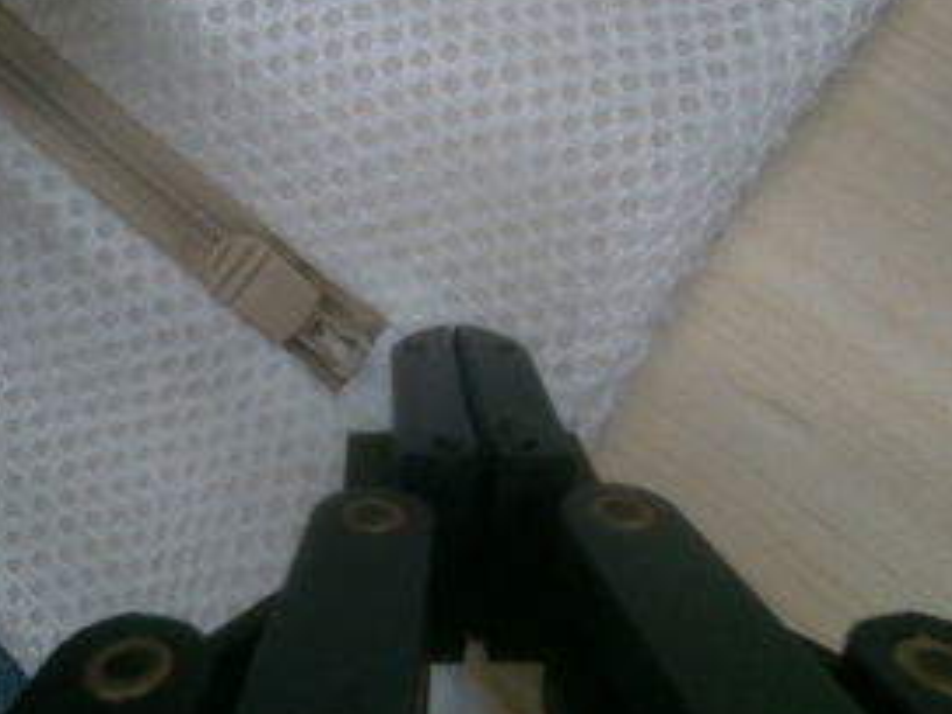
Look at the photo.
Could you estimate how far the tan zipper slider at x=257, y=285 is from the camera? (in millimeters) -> 111 mm
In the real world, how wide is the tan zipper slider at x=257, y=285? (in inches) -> 0.4 in
